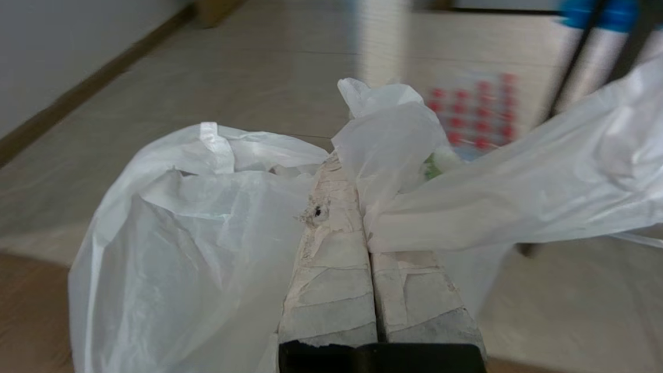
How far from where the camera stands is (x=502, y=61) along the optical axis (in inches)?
60.53

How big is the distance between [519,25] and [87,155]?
6.230ft

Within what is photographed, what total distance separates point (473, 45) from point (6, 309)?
182.7cm

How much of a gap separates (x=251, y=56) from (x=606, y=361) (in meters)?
1.61

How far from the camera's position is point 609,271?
83.8 centimetres

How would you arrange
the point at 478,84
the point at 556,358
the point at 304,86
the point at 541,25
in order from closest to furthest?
the point at 556,358
the point at 478,84
the point at 304,86
the point at 541,25

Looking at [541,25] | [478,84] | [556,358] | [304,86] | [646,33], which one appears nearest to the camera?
[646,33]

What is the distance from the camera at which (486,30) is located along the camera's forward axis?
69.14 inches

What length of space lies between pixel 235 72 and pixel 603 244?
1.41 metres

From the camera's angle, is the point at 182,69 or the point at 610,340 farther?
the point at 182,69

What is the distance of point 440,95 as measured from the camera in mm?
1017

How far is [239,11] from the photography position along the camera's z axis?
2127 millimetres

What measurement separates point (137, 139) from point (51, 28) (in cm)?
53.5

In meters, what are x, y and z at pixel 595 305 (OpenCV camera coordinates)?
(0.546, 0.247, 0.782)

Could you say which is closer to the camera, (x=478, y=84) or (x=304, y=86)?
(x=478, y=84)

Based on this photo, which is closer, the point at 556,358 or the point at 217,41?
the point at 556,358

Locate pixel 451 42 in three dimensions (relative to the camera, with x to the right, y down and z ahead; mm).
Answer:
(534, -644, 1688)

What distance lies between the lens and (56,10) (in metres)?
1.34

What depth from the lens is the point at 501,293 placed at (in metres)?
0.81

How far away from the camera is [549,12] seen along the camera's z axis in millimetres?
1837

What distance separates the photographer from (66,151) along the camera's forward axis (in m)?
1.26

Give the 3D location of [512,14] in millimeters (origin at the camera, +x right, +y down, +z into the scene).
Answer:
(892, -852, 1868)

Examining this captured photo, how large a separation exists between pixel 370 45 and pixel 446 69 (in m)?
0.39
